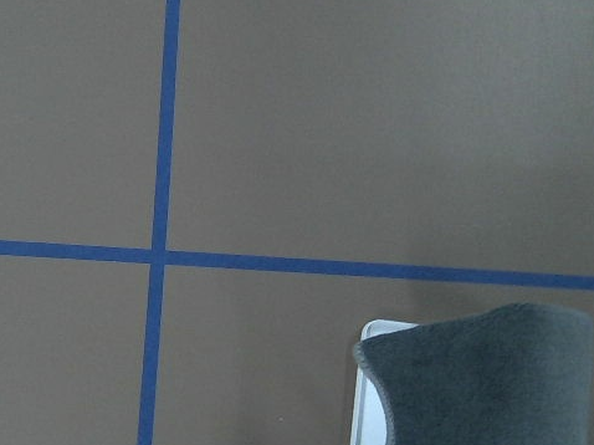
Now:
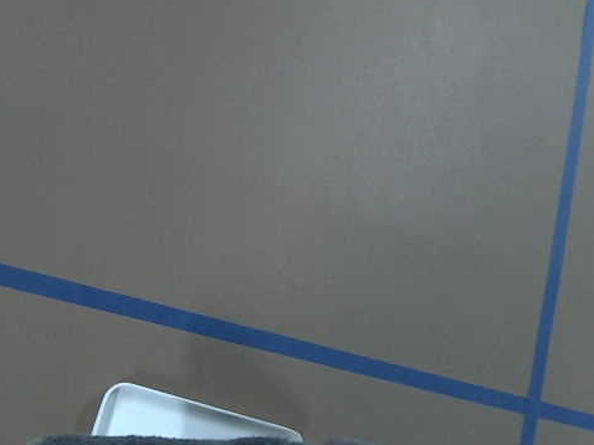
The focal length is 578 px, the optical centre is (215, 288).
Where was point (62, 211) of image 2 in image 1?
[308, 215]
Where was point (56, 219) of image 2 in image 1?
[305, 221]
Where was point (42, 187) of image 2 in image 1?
[292, 202]
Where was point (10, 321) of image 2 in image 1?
[291, 293]
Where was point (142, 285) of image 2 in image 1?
[369, 253]
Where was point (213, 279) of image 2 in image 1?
[417, 239]
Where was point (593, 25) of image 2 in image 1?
out of view
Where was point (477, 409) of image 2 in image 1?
out of view
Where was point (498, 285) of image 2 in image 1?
out of view
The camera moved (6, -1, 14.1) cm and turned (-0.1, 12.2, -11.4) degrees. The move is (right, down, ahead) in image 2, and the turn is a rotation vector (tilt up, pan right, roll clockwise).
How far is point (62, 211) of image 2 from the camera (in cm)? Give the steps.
In image 1: (308, 215)
Lens distortion: small
With the camera's turn undone = (308, 215) rotated by (0.1, -12.2, 11.4) degrees = (197, 222)
Parallax in x = 197 - 62 = 135 px
Pixels from centre = 197 - 215 = -18 px
Depth = (focal length * move right - pixels from centre * move ahead) / parallax = (578 * 6 - (-18) * 14.1) / 135 = (3468 - (-253.8)) / 135 = 3721.8 / 135 = 27.6 cm
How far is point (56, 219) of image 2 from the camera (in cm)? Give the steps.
In image 1: (305, 221)
Lens distortion: small
With the camera's turn undone = (305, 221) rotated by (0.1, -12.2, 11.4) degrees = (193, 228)
Parallax in x = 193 - 56 = 137 px
Pixels from centre = 193 - 215 = -22 px
Depth = (focal length * move right - pixels from centre * move ahead) / parallax = (578 * 6 - (-22) * 14.1) / 137 = (3468 - (-310.2)) / 137 = 3778.2 / 137 = 27.6 cm
